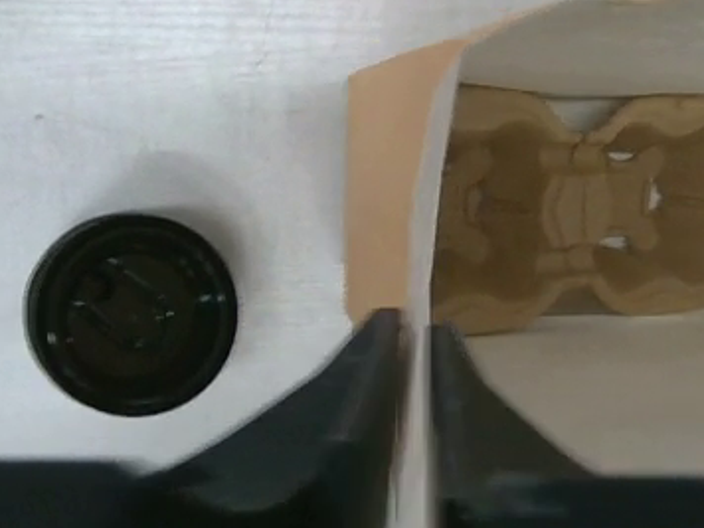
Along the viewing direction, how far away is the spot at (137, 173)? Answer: 0.42 m
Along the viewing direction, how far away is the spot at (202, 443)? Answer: 0.46 m
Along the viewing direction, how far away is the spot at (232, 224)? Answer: 0.43 m
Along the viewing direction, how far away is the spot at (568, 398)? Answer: 0.31 m
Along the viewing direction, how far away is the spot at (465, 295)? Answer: 0.35 m
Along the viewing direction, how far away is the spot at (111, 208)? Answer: 0.42 m
